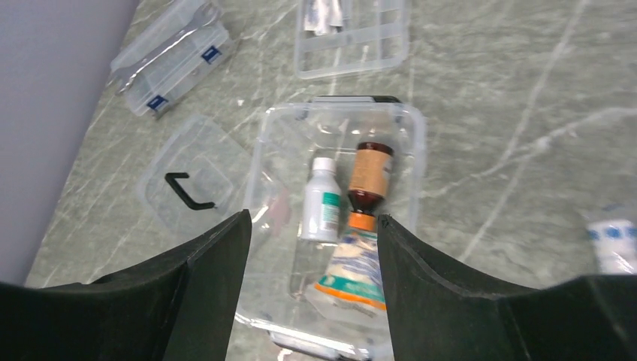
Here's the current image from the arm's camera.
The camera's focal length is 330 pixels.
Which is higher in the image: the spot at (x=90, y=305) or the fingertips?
the fingertips

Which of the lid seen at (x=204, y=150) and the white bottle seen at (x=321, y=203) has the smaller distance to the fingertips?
white bottle

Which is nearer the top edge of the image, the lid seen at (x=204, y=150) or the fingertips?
the lid seen at (x=204, y=150)

